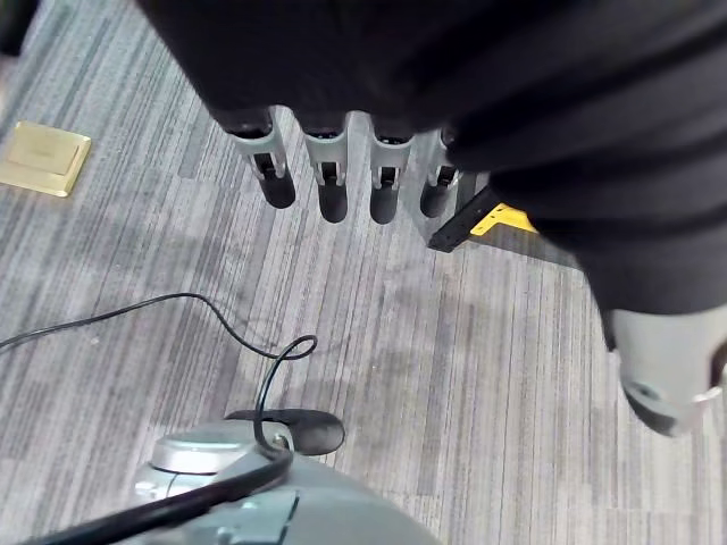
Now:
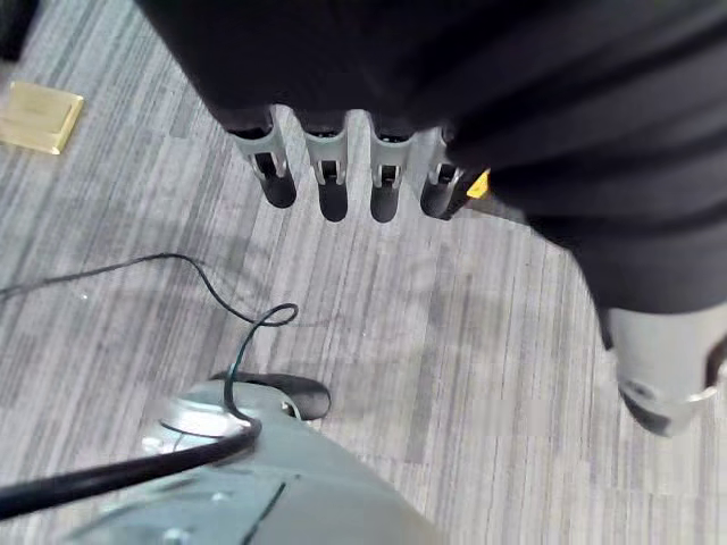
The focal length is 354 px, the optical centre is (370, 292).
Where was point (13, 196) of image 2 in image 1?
[20, 240]
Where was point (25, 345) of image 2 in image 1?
[36, 394]
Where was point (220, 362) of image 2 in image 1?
[234, 401]
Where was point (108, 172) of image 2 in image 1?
[117, 213]
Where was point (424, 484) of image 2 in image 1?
[436, 516]
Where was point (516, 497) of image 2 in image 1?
[524, 523]
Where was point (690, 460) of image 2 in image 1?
[683, 476]
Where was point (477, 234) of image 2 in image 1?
[477, 265]
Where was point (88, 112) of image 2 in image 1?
[95, 154]
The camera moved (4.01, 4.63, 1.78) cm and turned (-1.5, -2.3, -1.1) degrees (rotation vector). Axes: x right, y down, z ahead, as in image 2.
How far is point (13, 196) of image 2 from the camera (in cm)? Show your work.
In image 1: (20, 240)
Lens distortion: small
Corrected for the turn = (20, 240) rotated by (1.5, 2.3, 1.1) degrees = (47, 226)
Shift in x = 47 - 13 = 34 px
Pixels from centre = 47 - 370 = -323 px
Depth = (focal length × move right - pixels from centre × move ahead) / shift = (354 × 4.01 - (-323) × 1.78) / 34 = (1419.54 - (-574.94)) / 34 = 1994.48 / 34 = 58.7 cm
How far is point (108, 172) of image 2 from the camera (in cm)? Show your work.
In image 1: (117, 213)
Lens distortion: small
Corrected for the turn = (117, 213) rotated by (1.5, 2.3, 1.1) degrees = (138, 201)
Shift in x = 138 - 108 = 30 px
Pixels from centre = 138 - 370 = -232 px
Depth = (focal length × move right - pixels from centre × move ahead) / shift = (354 × 4.01 - (-232) × 1.78) / 30 = (1419.54 - (-412.96)) / 30 = 1832.5 / 30 = 61.1 cm
